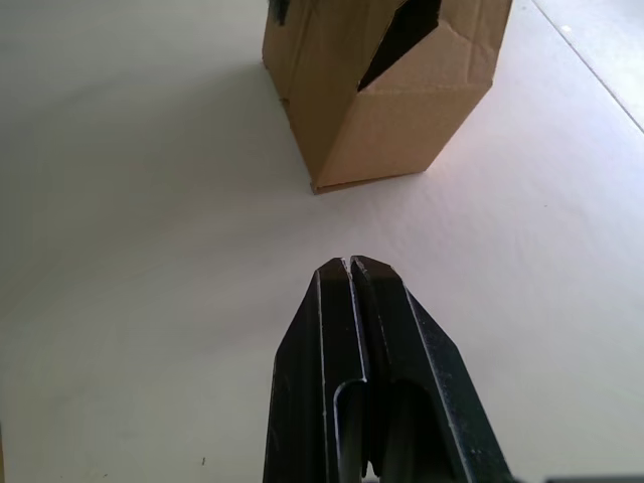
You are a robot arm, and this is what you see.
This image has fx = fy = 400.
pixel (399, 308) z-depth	7.0 centimetres
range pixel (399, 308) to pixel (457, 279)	12.3 centimetres
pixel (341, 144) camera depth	17.2 centimetres
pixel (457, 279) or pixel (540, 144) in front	pixel (457, 279)
